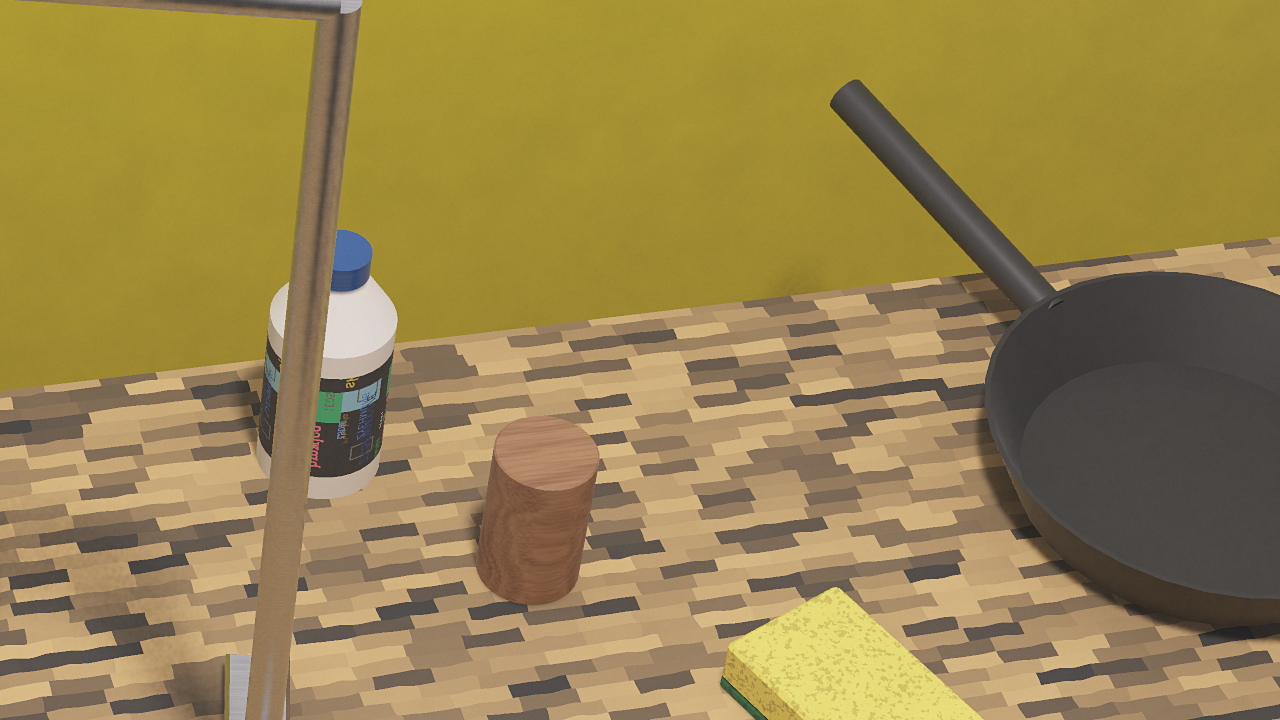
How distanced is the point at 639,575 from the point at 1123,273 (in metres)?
0.334

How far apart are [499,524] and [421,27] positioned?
17.23 inches

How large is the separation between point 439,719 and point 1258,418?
0.499 m

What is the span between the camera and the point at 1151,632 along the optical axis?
185.9cm

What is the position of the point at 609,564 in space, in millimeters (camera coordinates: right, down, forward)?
(-15, 100, 1842)

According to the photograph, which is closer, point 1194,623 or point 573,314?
point 1194,623

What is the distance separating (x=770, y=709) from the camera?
1.765m

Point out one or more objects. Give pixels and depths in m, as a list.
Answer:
- bottle (342,375): 1.792 m

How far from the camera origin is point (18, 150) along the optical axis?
2.096m

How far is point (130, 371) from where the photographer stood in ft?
7.351

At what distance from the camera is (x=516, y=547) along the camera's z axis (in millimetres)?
1789

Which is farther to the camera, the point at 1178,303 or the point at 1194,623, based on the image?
the point at 1178,303

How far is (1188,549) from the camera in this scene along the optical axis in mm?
1901

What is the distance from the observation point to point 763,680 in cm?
176.1

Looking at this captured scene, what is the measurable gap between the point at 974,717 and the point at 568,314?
633mm

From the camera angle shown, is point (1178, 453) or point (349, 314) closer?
point (349, 314)

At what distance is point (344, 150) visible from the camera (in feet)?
4.726

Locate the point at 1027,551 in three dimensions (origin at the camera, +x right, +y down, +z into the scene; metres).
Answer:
(0.195, 0.097, 1.890)
